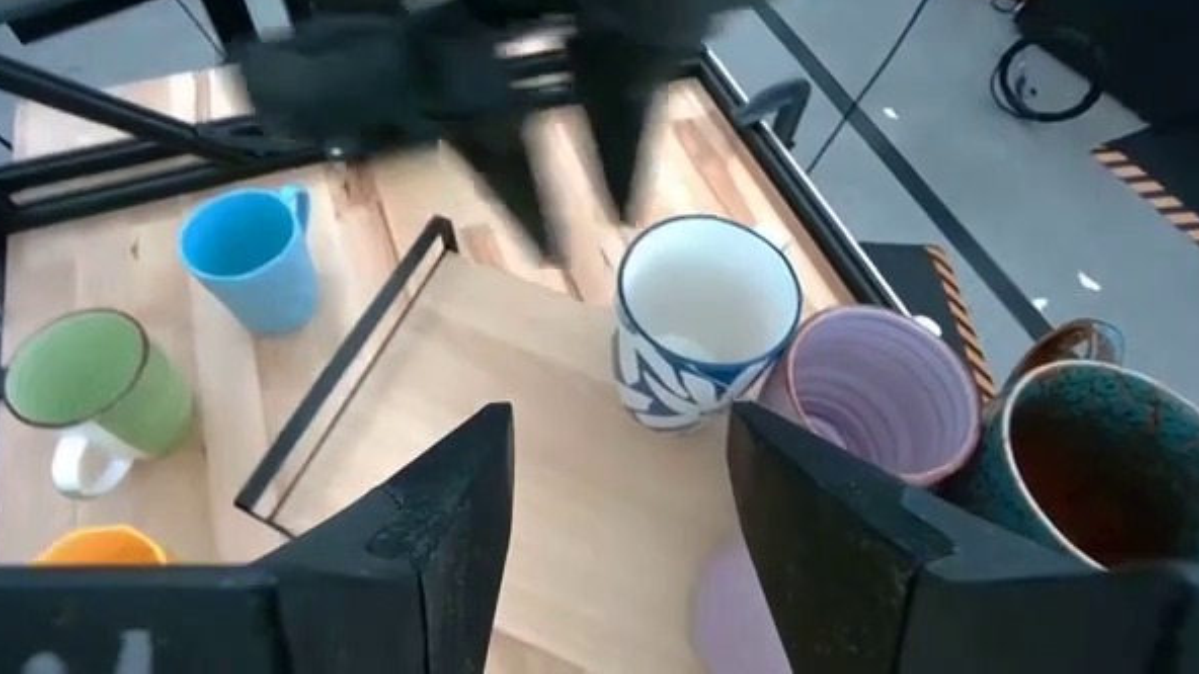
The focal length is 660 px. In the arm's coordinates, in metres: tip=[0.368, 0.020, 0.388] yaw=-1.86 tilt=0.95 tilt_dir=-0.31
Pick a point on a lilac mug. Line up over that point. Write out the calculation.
Lilac mug: at (875, 391)
Going straight down, the gripper lands at: (575, 639)
Gap right in the image ~ 0.154 m
Gap up in the image ~ 0.107 m
Image right, in the arm's axes = (cos(yaw), sin(yaw)) = (cos(-1.86), sin(-1.86)) = (-0.285, -0.958)
Image up, in the arm's axes = (-sin(yaw), cos(yaw)) = (0.958, -0.285)
Move = gap right * image right + gap up * image up = 0.154 * (-0.285, -0.958) + 0.107 * (0.958, -0.285) = (0.059, -0.178) m
New position = tip + move = (0.368, 0.020) + (0.059, -0.178) = (0.427, -0.158) m
Length of the move = sqrt(0.059**2 + (-0.178)**2) = 0.188 m
Lined up before the move (within 0.02 m)? 0.188 >= 0.02, so no
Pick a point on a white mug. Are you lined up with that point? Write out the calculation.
White mug: at (697, 324)
Going straight down, the gripper lands at: (575, 639)
Gap right in the image ~ 0.053 m
Gap up in the image ~ 0.116 m
Image right, in the arm's axes = (cos(yaw), sin(yaw)) = (cos(-1.86), sin(-1.86)) = (-0.285, -0.958)
Image up, in the arm's axes = (-sin(yaw), cos(yaw)) = (0.958, -0.285)
Move = gap right * image right + gap up * image up = 0.053 * (-0.285, -0.958) + 0.116 * (0.958, -0.285) = (0.096, -0.084) m
New position = tip + move = (0.368, 0.020) + (0.096, -0.084) = (0.464, -0.064) m
Length of the move = sqrt(0.096**2 + (-0.084)**2) = 0.128 m
Lined up (within 0.02 m)? 0.128 >= 0.02, so no
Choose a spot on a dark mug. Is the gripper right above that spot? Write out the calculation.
Dark mug: at (1088, 442)
Going straight down, the gripper lands at: (575, 639)
Gap right in the image ~ 0.243 m
Gap up in the image ~ 0.075 m
Image right, in the arm's axes = (cos(yaw), sin(yaw)) = (cos(-1.86), sin(-1.86)) = (-0.285, -0.958)
Image up, in the arm's axes = (-sin(yaw), cos(yaw)) = (0.958, -0.285)
Move = gap right * image right + gap up * image up = 0.243 * (-0.285, -0.958) + 0.075 * (0.958, -0.285) = (0.003, -0.254) m
New position = tip + move = (0.368, 0.020) + (0.003, -0.254) = (0.371, -0.234) m
Length of the move = sqrt(0.003**2 + (-0.254)**2) = 0.254 m
Lined up (within 0.02 m)? 0.254 >= 0.02, so no
